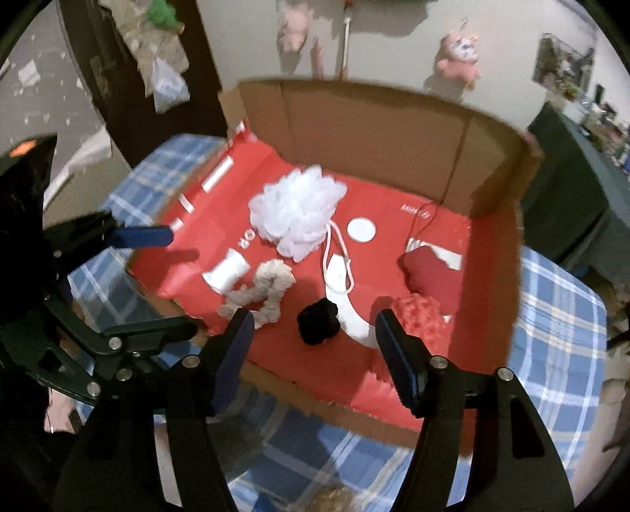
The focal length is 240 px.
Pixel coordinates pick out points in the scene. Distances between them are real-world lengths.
distance between the spot at (389, 48) and the spot at (239, 177):
0.995 metres
distance between the spot at (203, 243) and the spot at (428, 121):
0.285 metres
distance between the spot at (183, 368) and the spot at (288, 275):
0.155 metres
